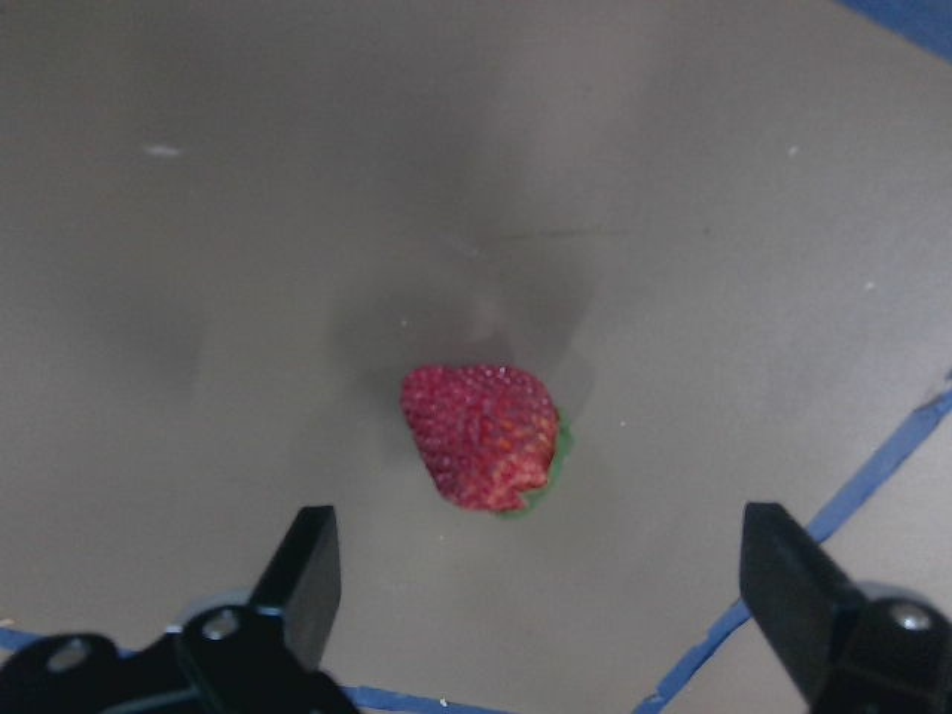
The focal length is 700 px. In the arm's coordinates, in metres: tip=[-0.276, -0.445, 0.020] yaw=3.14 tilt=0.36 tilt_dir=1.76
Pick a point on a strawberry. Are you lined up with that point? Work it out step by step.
Strawberry: at (484, 423)
Where the gripper would land: (536, 517)
Error right in the image ≈ -0.011 m
Error up in the image ≈ 0.025 m
Image right, in the arm's axes = (cos(yaw), sin(yaw)) = (cos(3.14), sin(3.14)) = (-1.000, 0.002)
Image up, in the arm's axes = (-sin(yaw), cos(yaw)) = (-0.002, -1.000)
Move = error right × image right + error up × image up = -0.011 × (-1.000, 0.002) + 0.025 × (-0.002, -1.000) = (0.011, -0.025) m
New position = tip + move = (-0.276, -0.445) + (0.011, -0.025) = (-0.265, -0.470) m
Length of the move = √(0.011² + (-0.025)²) = 0.027 m
Lined up (within 0.02 m)? 0.027 ≥ 0.02, so no
